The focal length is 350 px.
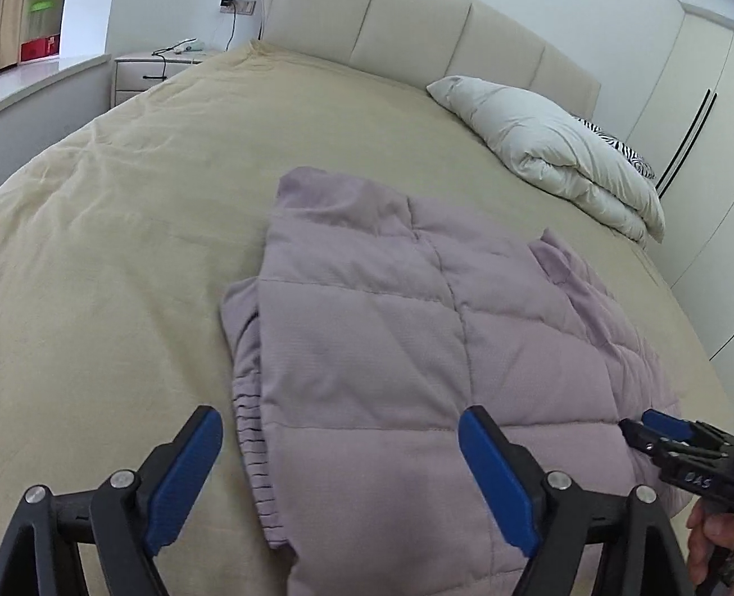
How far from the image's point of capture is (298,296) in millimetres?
180

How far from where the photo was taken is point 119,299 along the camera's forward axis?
0.194 meters

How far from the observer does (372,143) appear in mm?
604

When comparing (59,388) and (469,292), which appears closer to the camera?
(59,388)

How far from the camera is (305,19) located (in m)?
1.156

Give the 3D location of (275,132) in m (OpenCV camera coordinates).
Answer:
(-0.141, -0.265, 0.491)

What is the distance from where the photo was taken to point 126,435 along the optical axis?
14.2 cm

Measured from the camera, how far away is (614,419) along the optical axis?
7.31 inches

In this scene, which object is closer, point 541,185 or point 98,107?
point 541,185

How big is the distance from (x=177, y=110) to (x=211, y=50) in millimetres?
1270

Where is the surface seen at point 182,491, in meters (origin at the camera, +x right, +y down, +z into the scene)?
(-0.047, 0.050, 0.069)

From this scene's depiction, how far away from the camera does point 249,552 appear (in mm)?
127

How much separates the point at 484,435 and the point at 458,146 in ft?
3.008

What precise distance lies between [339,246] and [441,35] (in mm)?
1584

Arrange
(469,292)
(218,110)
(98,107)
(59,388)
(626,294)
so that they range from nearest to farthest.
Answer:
1. (59,388)
2. (469,292)
3. (218,110)
4. (626,294)
5. (98,107)

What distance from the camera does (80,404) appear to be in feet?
0.450

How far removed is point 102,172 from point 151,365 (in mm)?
266

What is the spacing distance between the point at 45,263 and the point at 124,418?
15.8 centimetres

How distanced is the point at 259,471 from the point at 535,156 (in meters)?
0.991

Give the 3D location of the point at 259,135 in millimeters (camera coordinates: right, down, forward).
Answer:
(-158, -251, 467)

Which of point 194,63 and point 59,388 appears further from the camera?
point 194,63

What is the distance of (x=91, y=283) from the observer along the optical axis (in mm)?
191

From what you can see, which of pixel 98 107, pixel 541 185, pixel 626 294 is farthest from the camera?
pixel 98 107
